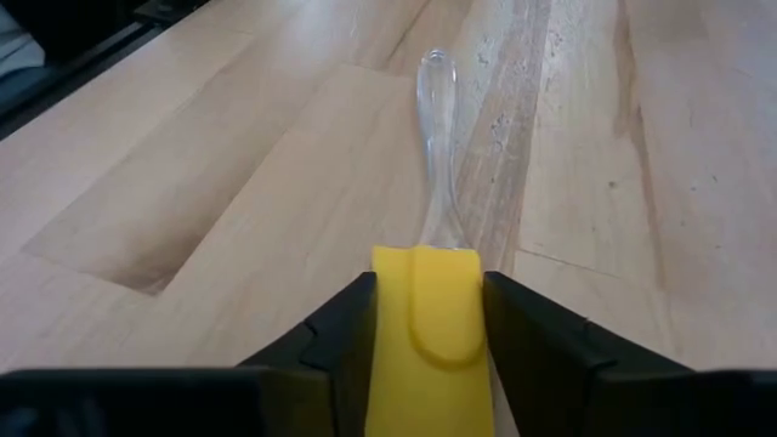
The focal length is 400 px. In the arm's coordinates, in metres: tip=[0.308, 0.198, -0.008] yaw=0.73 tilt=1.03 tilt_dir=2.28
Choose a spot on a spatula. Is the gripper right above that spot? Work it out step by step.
Spatula: at (424, 302)
Spot straight below the gripper: (429, 289)
Gap right in the image ≈ -0.002 m
Gap up in the image ≈ -0.007 m
Image right, in the arm's axes = (cos(yaw), sin(yaw)) = (cos(0.73), sin(0.73)) = (0.745, 0.667)
Image up, in the arm's axes = (-sin(yaw), cos(yaw)) = (-0.667, 0.745)
Move = gap right · image right + gap up · image up = -0.002 · (0.745, 0.667) + (-0.007) · (-0.667, 0.745) = (0.003, -0.007) m
Target = tip + move = (0.308, 0.198) + (0.003, -0.007) = (0.311, 0.191) m
Distance to move = √(0.003² + (-0.007)²) = 0.008 m
Lined up (within 0.02 m)? 0.008 < 0.02, so yes
